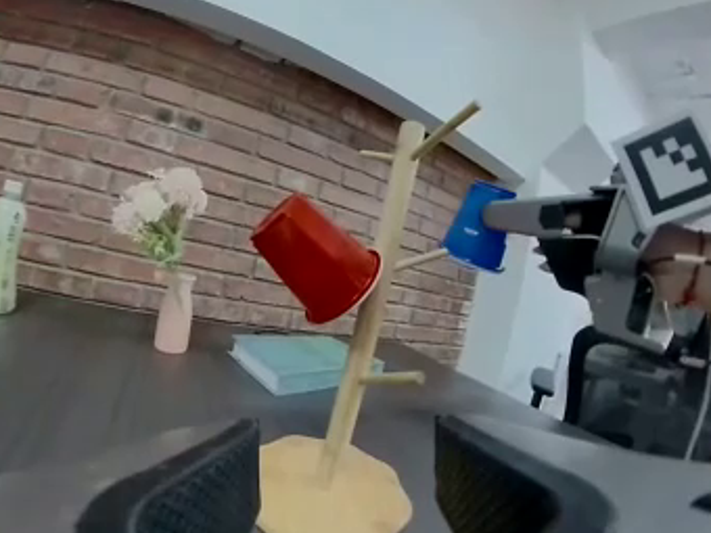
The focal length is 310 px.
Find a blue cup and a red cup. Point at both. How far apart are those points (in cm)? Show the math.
Blue cup: at (477, 245), depth ≈ 26.9 cm
Red cup: at (310, 253), depth ≈ 20.2 cm
Offset in the image plane ≈ 14.2 cm
Depth offset = 26.9 − 20.2 = 6.7 cm
Straight-line distance = √(offset in the image plane² + depth offset²) = √(14.2² + 6.7²) = 15.7 cm
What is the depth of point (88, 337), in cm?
42.4
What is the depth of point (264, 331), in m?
0.764
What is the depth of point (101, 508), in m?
0.046
